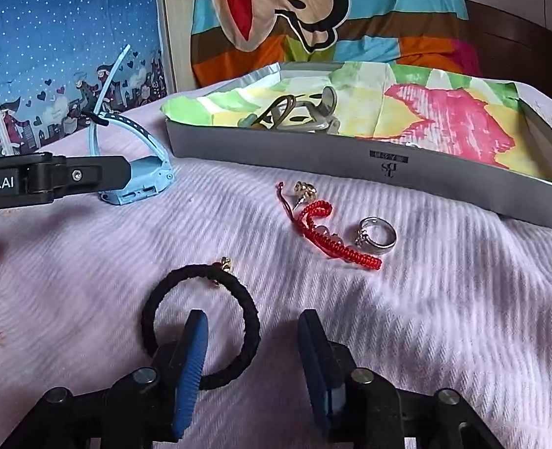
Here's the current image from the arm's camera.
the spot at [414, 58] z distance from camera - 97.7 centimeters.
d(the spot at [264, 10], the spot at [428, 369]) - 139.5 centimeters.
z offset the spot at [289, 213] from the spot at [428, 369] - 6.9 centimeters.
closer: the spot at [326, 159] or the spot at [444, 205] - The spot at [444, 205].
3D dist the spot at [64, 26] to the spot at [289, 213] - 96.5 centimeters.
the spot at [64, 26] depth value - 58.7 centimeters.
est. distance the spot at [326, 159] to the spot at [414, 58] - 114.1 centimeters.
